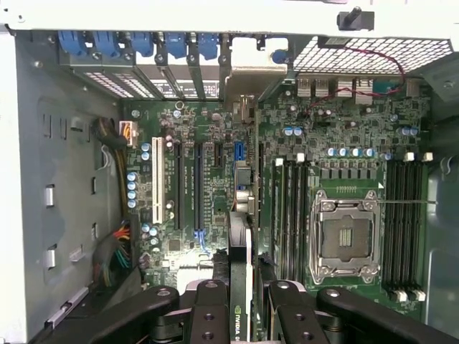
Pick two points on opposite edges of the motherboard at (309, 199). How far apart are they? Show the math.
True span ≈ 31.3 cm
Edges: (128, 193), (425, 203)
Span in the image = √((425 - 128)² + (203 - 193)²) = 297 px
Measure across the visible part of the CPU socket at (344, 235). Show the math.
True span ≈ 8.3 cm
Edges: (344, 199), (344, 276)
Span in the image = 276 - 199 = 77 px
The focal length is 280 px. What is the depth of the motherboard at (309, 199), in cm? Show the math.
Depth = focal length · true span / span in the image = 280 · 31.3 / 297 = 29.5 cm
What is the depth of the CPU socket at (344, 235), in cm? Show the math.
Depth = focal length · true span / span in the image = 280 · 8.3 / 77 = 30.2 cm
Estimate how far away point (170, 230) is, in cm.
29.3
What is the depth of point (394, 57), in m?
0.188
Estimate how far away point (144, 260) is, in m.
0.289
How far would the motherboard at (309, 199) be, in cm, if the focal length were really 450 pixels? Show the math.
Depth = focal length · true span / span in the image = 450 · 31.3 / 297 = 47.4 cm
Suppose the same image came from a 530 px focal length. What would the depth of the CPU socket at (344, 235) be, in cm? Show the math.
Depth = focal length · true span / span in the image = 530 · 8.3 / 77 = 57.1 cm
